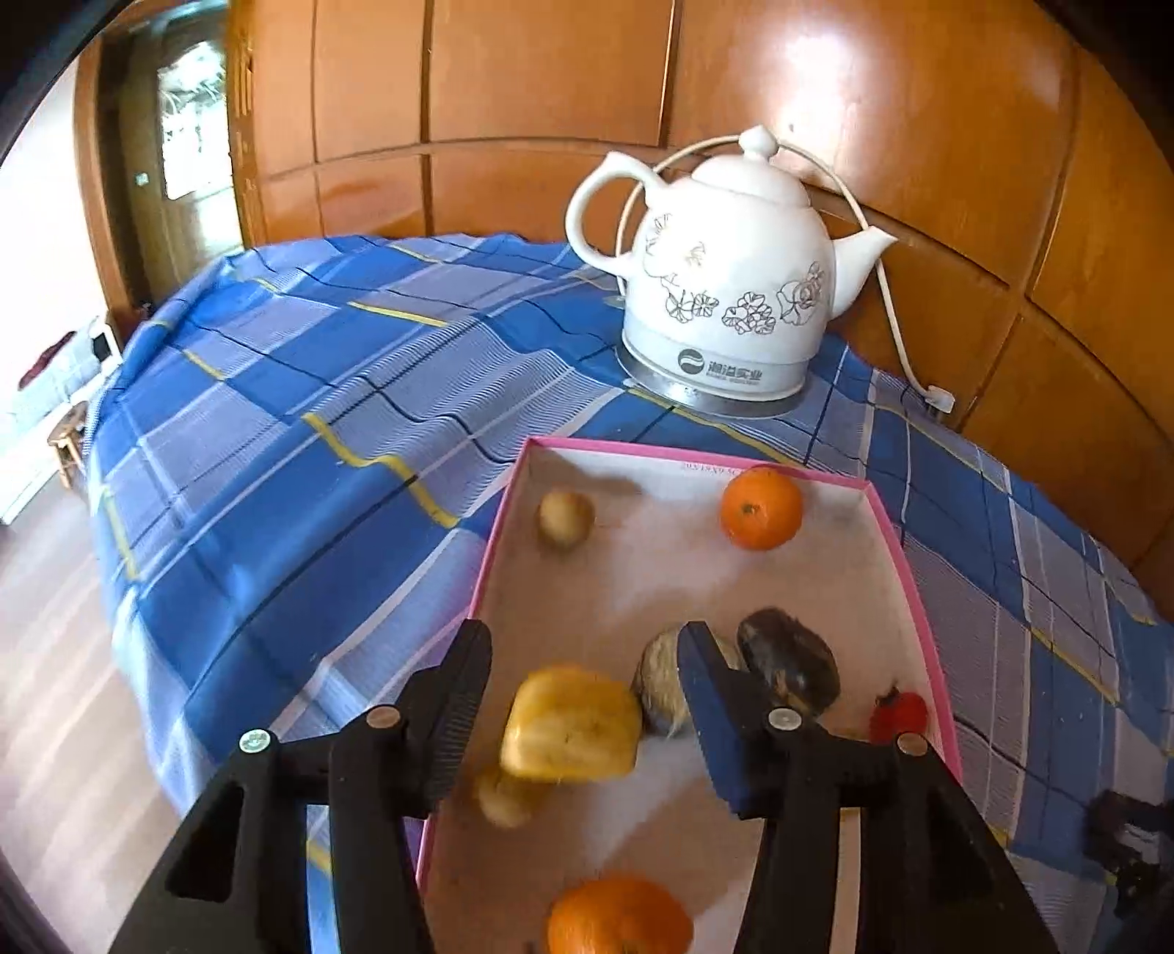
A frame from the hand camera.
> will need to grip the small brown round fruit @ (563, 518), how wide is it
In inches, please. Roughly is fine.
1 in
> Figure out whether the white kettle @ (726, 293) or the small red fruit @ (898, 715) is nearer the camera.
the small red fruit
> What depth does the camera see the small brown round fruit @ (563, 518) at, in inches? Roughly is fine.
7 in
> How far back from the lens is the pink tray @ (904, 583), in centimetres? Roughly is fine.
17 cm
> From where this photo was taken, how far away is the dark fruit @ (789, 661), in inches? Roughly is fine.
5 in
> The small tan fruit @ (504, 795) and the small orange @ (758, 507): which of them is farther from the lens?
the small orange
